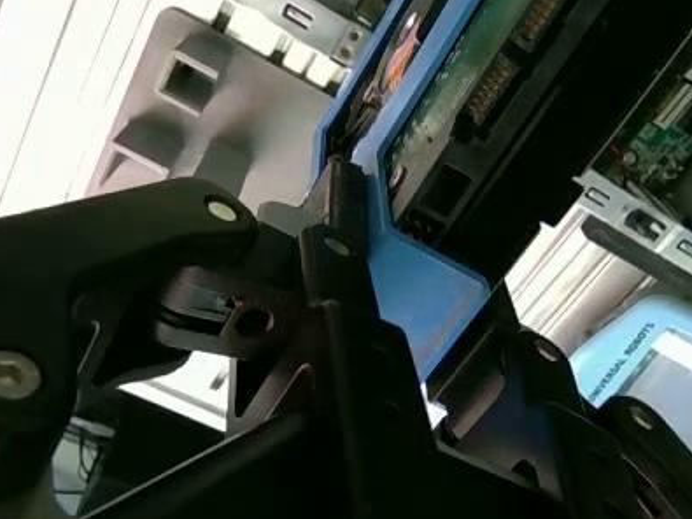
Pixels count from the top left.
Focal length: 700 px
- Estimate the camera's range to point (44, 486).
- Approx. 2.8 in
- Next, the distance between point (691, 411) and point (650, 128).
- Approx. 9.5 in
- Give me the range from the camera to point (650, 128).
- Approx. 17.5 in
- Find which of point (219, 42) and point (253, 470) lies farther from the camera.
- Point (219, 42)
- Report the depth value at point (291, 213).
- Approx. 5.2 in
